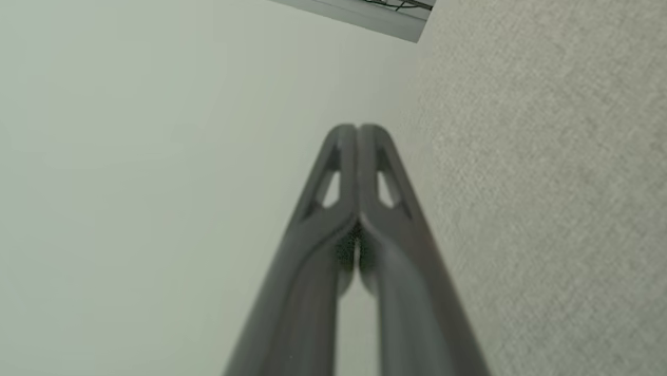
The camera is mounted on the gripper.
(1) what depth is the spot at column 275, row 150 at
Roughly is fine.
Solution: Approximately 0.84m.
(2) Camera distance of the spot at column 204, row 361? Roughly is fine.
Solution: Approximately 1.15m.
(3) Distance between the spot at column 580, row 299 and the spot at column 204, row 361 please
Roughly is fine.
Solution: Approximately 1.08m.
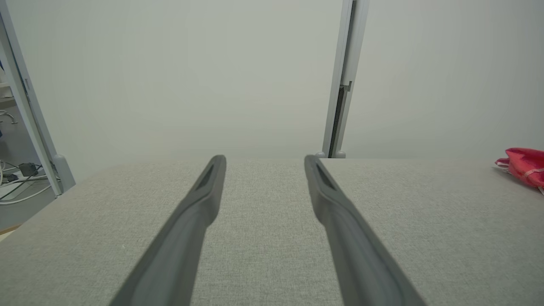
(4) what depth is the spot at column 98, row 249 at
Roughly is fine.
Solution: Approximately 0.24m.
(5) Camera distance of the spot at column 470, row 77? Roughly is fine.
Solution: Approximately 0.70m.
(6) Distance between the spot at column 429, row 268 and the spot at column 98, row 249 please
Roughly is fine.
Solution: Approximately 0.38m.
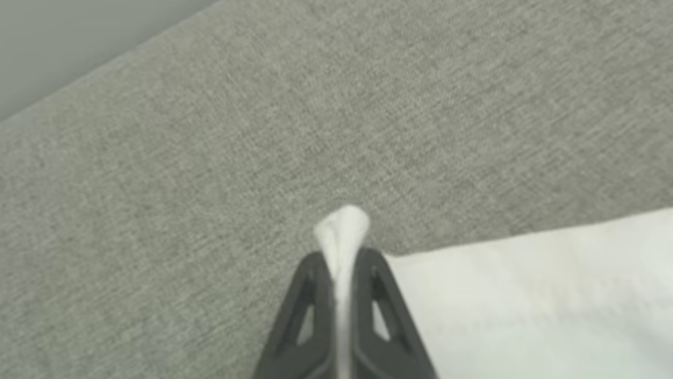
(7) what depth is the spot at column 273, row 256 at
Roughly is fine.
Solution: Approximately 0.14m.
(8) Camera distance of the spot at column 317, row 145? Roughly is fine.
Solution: Approximately 0.16m.
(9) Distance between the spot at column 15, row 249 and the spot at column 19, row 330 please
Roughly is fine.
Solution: Approximately 0.03m.
